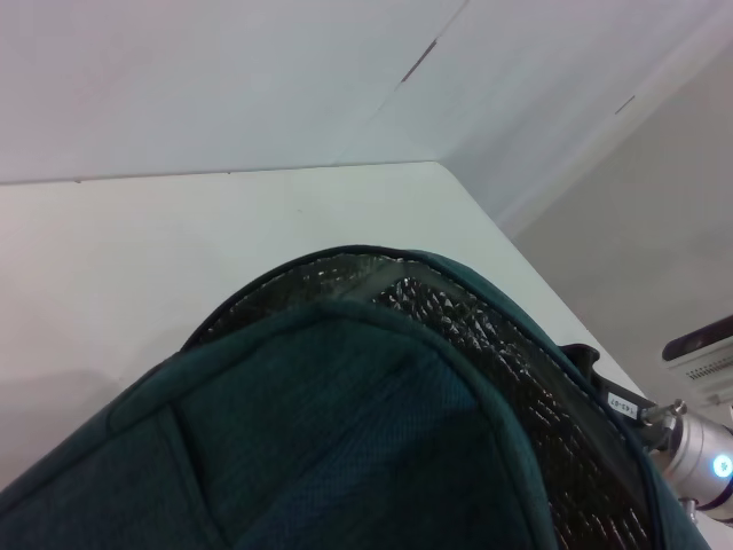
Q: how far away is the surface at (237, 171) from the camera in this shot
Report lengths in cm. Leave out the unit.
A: 55.5
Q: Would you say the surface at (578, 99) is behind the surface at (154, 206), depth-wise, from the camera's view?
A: Yep.
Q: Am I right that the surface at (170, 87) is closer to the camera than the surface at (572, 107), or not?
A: Yep.
